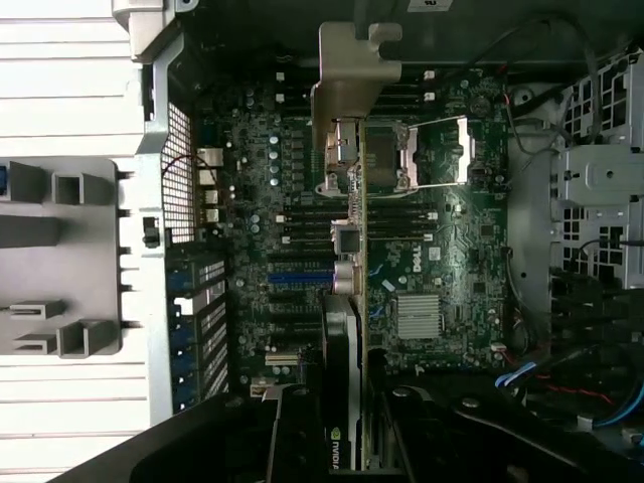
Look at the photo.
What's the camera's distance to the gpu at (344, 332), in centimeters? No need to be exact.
14
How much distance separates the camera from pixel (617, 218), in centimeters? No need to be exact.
34
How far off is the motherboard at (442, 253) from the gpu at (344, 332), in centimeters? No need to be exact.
29
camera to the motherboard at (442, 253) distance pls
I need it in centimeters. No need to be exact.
40
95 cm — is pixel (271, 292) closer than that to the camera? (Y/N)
Y
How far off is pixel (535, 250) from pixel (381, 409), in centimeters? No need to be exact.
38
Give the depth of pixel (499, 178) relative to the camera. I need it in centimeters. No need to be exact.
40
